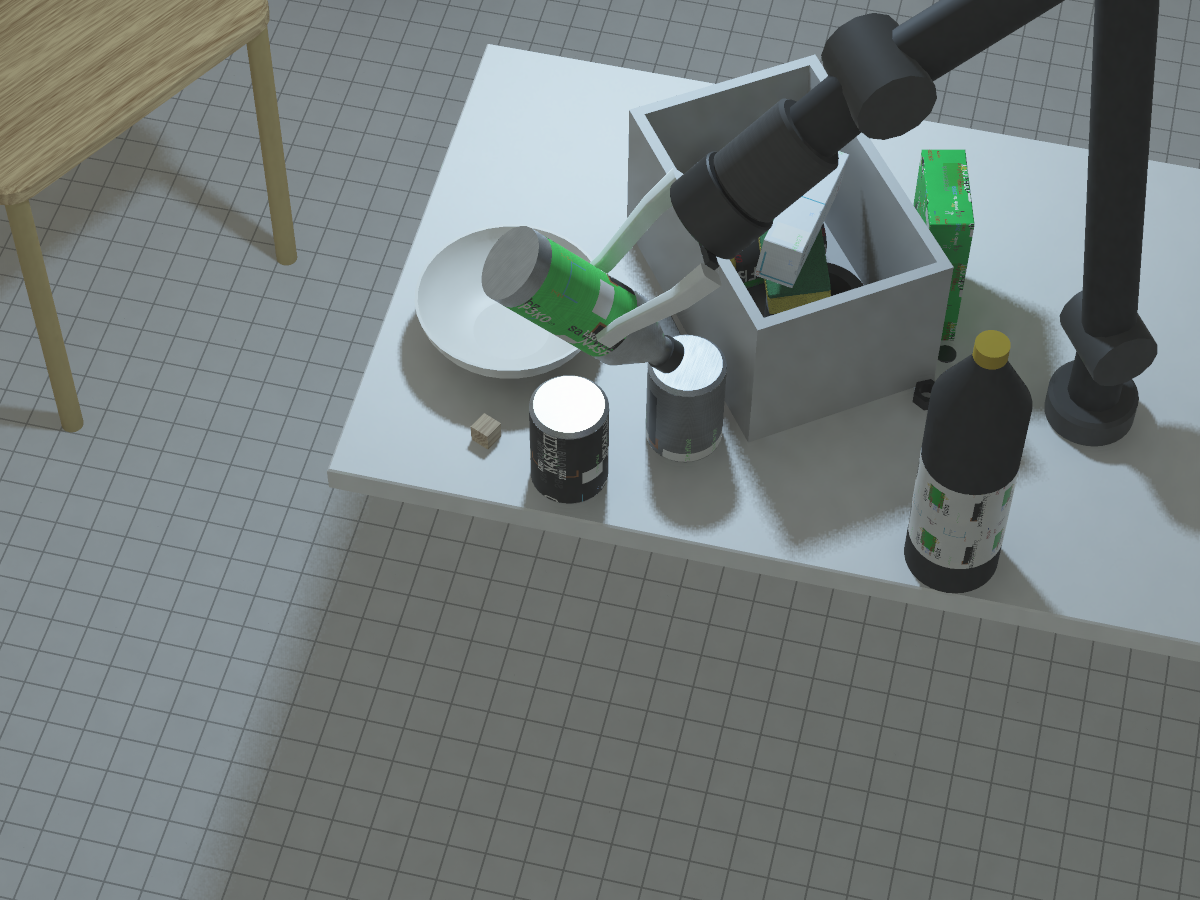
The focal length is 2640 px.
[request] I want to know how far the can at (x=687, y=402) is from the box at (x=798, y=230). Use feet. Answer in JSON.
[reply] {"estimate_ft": 0.6}
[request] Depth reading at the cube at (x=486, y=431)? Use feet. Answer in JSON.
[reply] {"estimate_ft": 8.3}
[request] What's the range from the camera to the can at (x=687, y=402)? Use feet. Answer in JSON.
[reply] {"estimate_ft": 8.0}
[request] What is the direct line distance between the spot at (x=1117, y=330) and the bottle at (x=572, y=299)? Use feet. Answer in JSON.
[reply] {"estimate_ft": 1.9}
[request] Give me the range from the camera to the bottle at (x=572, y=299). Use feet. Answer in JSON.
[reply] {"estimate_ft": 7.0}
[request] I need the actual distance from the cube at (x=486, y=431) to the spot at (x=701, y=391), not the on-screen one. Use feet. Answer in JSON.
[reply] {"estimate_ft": 0.7}
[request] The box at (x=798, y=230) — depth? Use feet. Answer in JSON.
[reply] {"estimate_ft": 8.0}
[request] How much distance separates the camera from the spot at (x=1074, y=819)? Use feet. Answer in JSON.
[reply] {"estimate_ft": 10.0}
